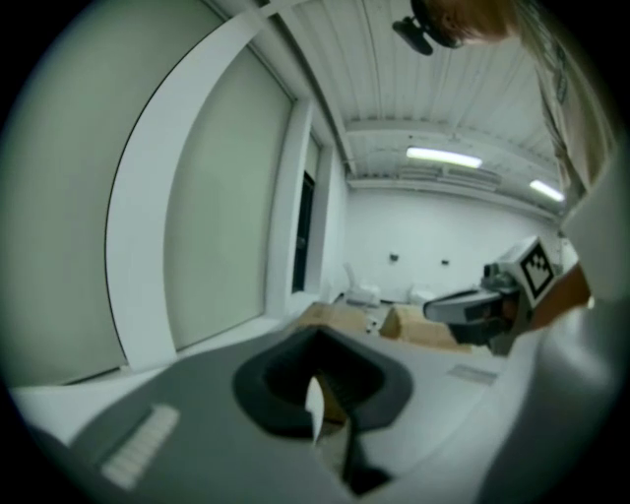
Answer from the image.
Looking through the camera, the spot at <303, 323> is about 93 cm away.
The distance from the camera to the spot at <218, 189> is 71 cm.
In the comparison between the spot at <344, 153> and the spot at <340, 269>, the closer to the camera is the spot at <344, 153>.
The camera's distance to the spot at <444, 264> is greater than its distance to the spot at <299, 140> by 143 cm.
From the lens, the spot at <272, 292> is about 116 cm away.
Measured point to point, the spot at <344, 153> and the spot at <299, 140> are 175 cm apart.
